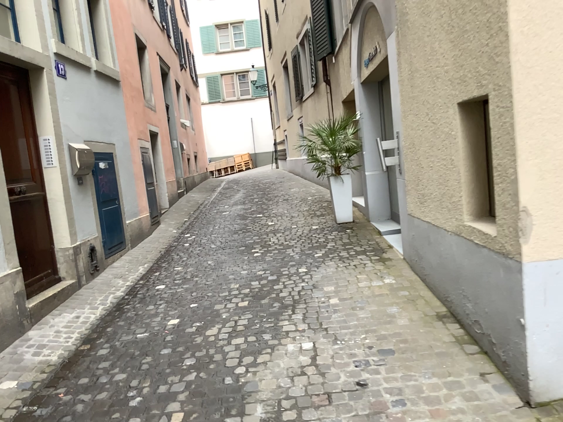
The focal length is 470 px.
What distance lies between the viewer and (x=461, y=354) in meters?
2.82

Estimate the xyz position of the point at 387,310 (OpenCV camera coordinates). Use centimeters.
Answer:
(84, 75, 356)

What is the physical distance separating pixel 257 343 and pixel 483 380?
1451mm

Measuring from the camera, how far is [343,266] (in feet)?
15.5

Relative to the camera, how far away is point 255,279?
15.2ft

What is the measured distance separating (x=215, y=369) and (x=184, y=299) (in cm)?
145

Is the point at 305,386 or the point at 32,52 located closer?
the point at 305,386

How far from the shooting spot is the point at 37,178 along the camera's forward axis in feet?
14.6

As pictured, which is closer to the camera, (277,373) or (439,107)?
(277,373)

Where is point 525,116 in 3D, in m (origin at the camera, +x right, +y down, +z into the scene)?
(1.15, -0.44, 2.16)

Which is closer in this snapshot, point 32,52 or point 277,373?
point 277,373

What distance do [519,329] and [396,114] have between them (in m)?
2.50

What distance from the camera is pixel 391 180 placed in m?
4.77

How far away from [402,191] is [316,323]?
1649 millimetres

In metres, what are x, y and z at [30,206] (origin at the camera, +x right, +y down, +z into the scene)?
(-2.28, -0.04, 4.32)

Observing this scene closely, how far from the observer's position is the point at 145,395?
9.06 ft

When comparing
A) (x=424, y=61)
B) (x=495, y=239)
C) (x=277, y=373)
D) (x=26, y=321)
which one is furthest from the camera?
(x=26, y=321)

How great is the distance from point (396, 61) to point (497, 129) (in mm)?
2037

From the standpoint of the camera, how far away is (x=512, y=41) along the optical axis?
6.79 ft

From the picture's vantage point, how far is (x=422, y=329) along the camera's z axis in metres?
3.18

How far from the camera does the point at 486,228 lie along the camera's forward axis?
256cm

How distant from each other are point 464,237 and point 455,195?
31 centimetres

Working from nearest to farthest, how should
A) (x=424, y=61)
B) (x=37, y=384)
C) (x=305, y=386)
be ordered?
(x=305, y=386), (x=37, y=384), (x=424, y=61)
